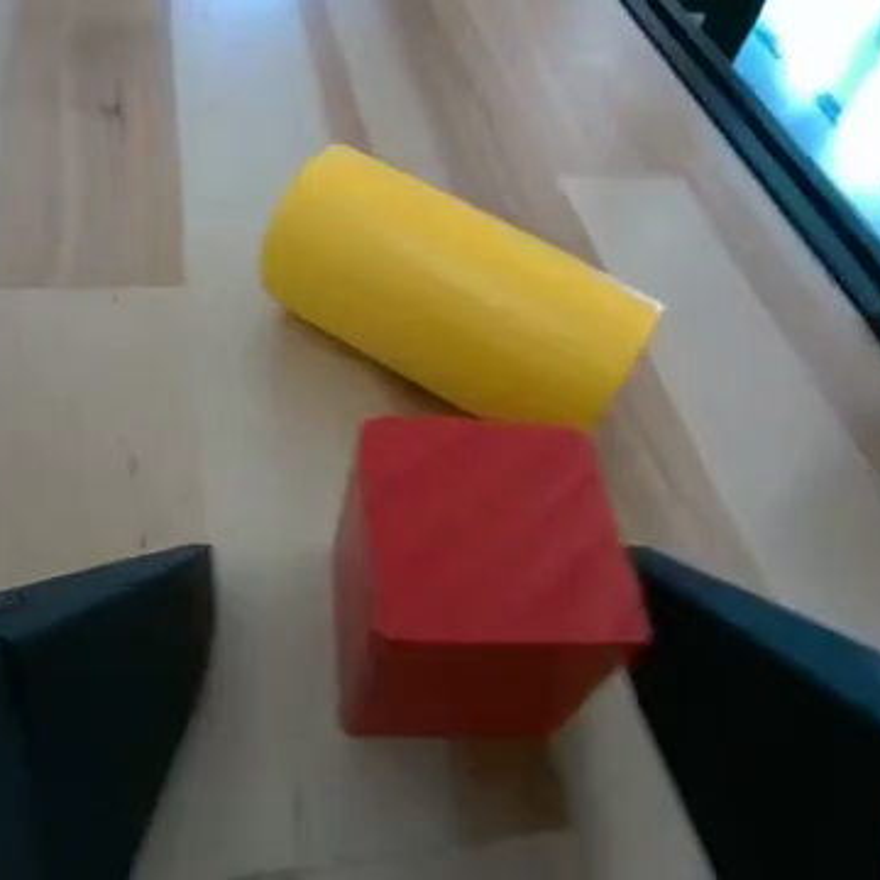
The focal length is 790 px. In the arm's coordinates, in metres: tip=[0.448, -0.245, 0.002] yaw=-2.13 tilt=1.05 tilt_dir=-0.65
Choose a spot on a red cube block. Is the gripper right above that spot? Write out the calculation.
Red cube block: at (485, 575)
Going straight down, the gripper lands at: (406, 585)
Gap right in the picture ~ 0.002 m
Gap up in the picture ~ -0.012 m
Picture right, in the arm's axes = (cos(yaw), sin(yaw)) = (cos(-2.13), sin(-2.13)) = (-0.531, -0.848)
Picture up, in the arm's axes = (-sin(yaw), cos(yaw)) = (0.848, -0.531)
Move = gap right * picture right + gap up * picture up = 0.002 * (-0.531, -0.848) + (-0.012) * (0.848, -0.531) = (-0.011, 0.005) m
New position = tip + move = (0.448, -0.245) + (-0.011, 0.005) = (0.437, -0.240) m
Distance to move = sqrt((-0.011)**2 + 0.005**2) = 0.012 m
Lined up (within 0.02 m)? 0.012 < 0.02, so yes
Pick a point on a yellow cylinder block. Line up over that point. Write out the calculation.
Yellow cylinder block: at (453, 289)
Going straight down, the gripper lands at: (406, 585)
Gap right in the picture ~ 0.004 m
Gap up in the picture ~ 0.038 m
Picture right, in the arm's axes = (cos(yaw), sin(yaw)) = (cos(-2.13), sin(-2.13)) = (-0.531, -0.848)
Picture up, in the arm's axes = (-sin(yaw), cos(yaw)) = (0.848, -0.531)
Move = gap right * picture right + gap up * picture up = 0.004 * (-0.531, -0.848) + 0.038 * (0.848, -0.531) = (0.030, -0.024) m
New position = tip + move = (0.448, -0.245) + (0.030, -0.024) = (0.478, -0.269) m
Distance to move = sqrt(0.030**2 + (-0.024)**2) = 0.038 m
Already lined up (within 0.02 m)? 0.038 >= 0.02, so no
